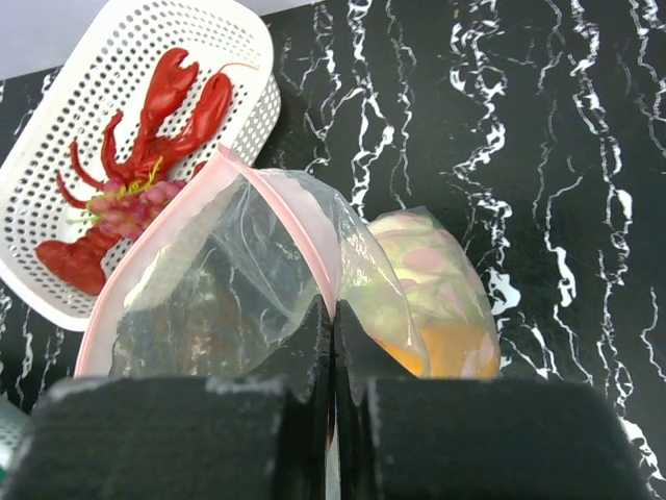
deeper object, the surface at x=407, y=94 vs the surface at x=528, y=260	The surface at x=407, y=94
farther from camera (the surface at x=97, y=36 vs the surface at x=174, y=289)	The surface at x=97, y=36
distant one of the surface at x=265, y=368, the surface at x=105, y=101	The surface at x=105, y=101
